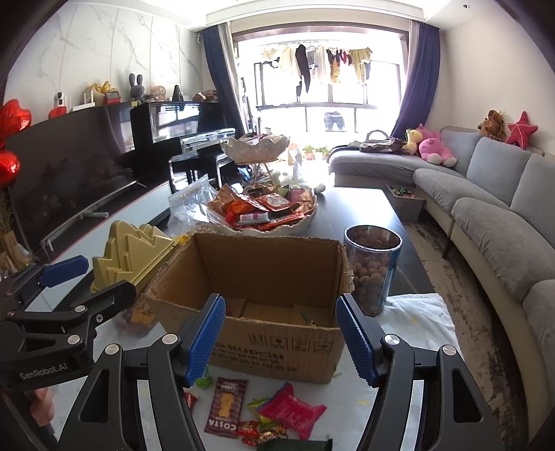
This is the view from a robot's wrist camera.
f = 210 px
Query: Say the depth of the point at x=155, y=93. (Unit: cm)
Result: 143.4 centimeters
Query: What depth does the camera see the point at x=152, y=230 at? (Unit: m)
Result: 0.379 meters
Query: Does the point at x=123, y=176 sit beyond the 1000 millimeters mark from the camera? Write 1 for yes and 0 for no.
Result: 1
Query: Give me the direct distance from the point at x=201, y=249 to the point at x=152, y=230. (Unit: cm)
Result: 13.7 centimeters
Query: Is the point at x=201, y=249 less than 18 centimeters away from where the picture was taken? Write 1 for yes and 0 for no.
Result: 0
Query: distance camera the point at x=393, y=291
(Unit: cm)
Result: 39.3 centimeters
